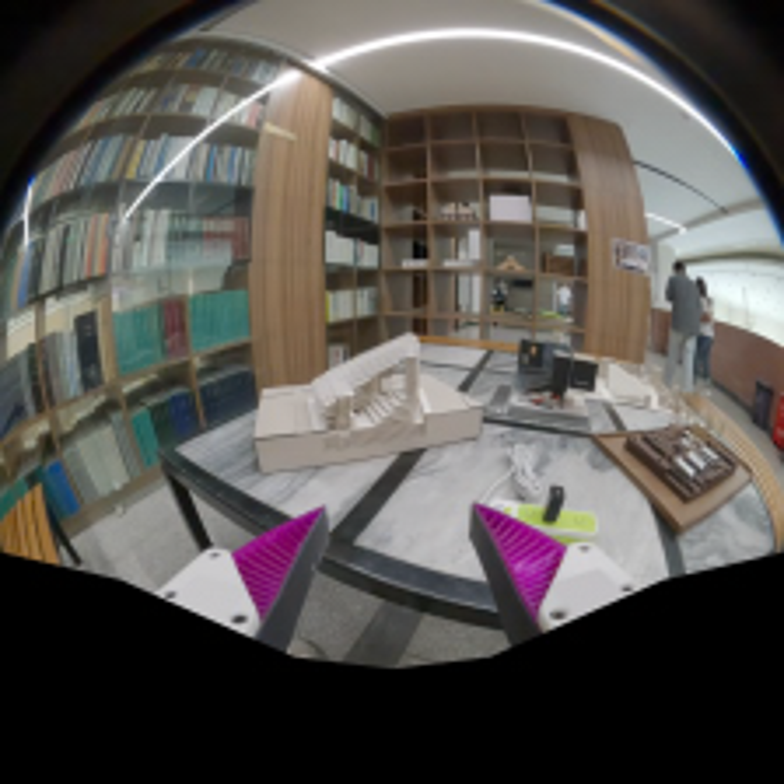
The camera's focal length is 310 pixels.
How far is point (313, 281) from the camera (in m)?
2.21
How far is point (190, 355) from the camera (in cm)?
135.6
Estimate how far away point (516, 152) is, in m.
2.44
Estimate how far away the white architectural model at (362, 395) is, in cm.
71.5
